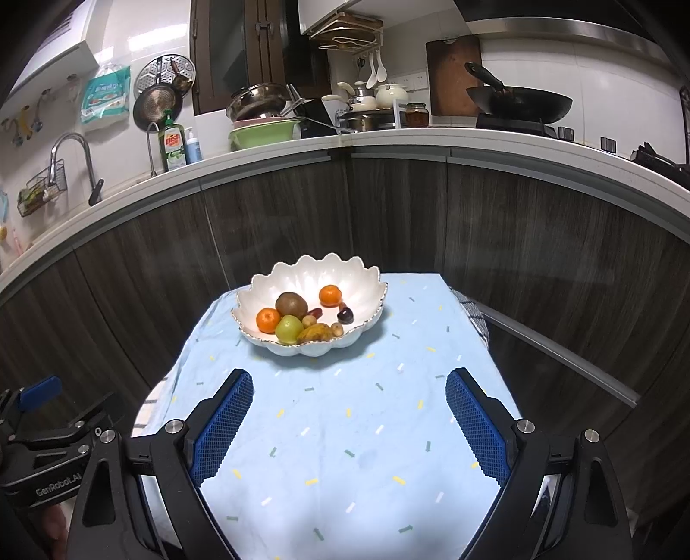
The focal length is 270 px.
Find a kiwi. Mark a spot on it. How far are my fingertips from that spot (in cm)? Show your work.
Where the fingertips would meet: pixel (351, 370), depth ≈ 12.9 cm
Kiwi: pixel (288, 304), depth ≈ 47.3 cm
Forward = object depth − fingertip depth = 47.3 − 12.9 = 34.4 cm
Right of the fingertips ≈ -11.0 cm
Down from the fingertips ≈ -2.3 cm
Straight-line distance = √(forward² + right² + down²) = √(34.4² + (-11.0)² + (-2.3)²) = 36.2 cm
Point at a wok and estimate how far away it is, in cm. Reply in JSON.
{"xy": [523, 104], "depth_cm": 41.2}
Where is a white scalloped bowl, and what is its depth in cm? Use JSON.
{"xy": [360, 284], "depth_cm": 53.7}
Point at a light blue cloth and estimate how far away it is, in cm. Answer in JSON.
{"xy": [374, 403], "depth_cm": 34.1}
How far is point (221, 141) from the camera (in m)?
0.915
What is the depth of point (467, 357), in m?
0.381
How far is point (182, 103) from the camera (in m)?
0.729
